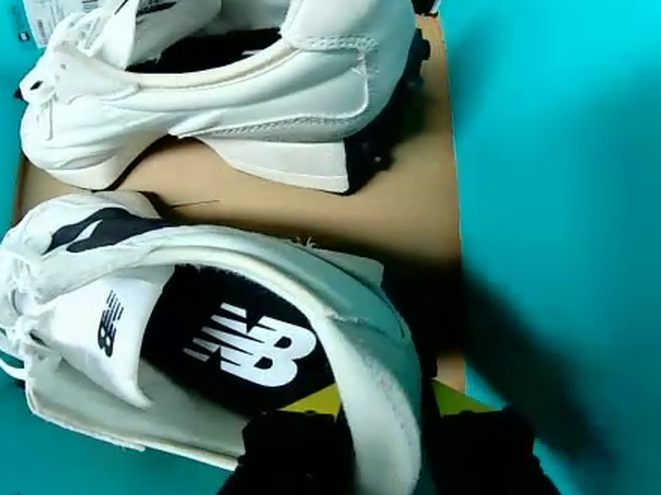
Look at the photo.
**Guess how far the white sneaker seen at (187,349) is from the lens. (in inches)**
approx. 4.9 inches

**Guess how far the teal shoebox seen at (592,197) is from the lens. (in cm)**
approx. 6.1 centimeters

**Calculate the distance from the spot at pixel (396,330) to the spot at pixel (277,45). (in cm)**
approx. 9.2 centimeters

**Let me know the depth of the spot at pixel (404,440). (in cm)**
approx. 6.7 centimeters

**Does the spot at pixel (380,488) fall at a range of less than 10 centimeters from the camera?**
yes

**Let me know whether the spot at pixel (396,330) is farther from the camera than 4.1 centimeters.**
yes

